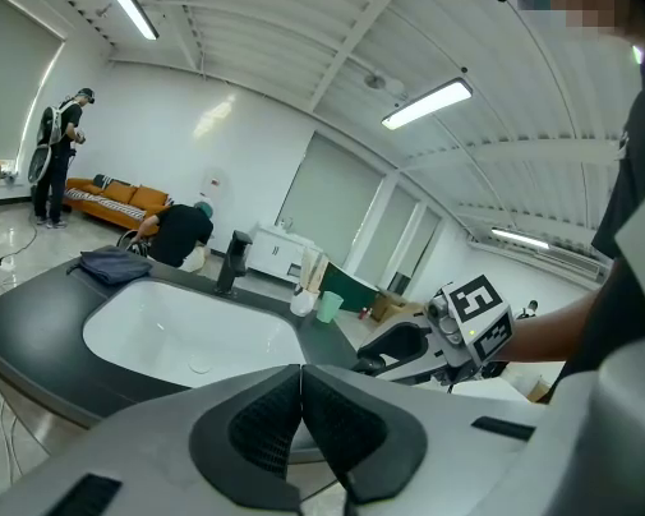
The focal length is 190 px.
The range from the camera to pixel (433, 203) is 4.00 m.
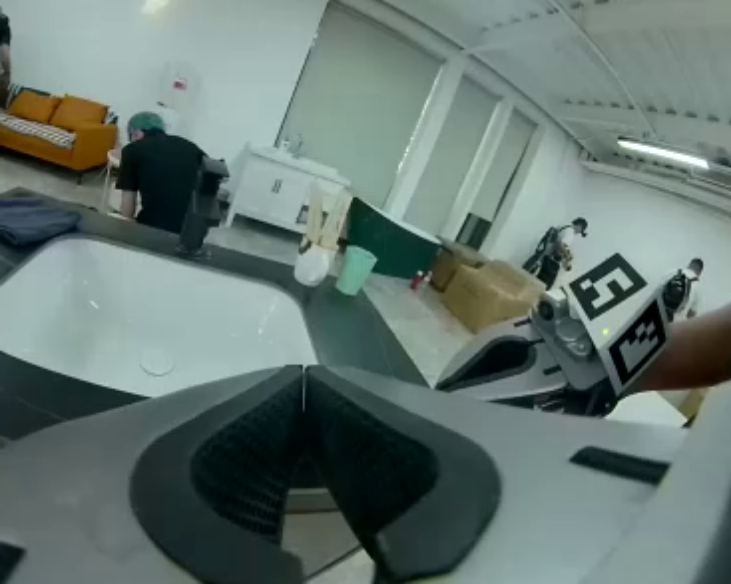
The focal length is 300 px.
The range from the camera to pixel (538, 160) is 3.94 m.
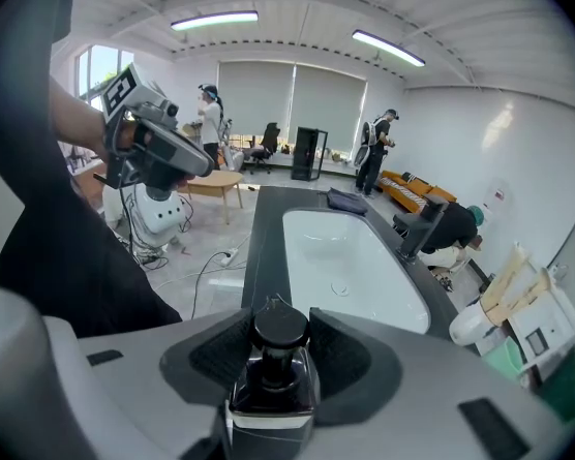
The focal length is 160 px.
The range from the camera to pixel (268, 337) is 0.08 m.
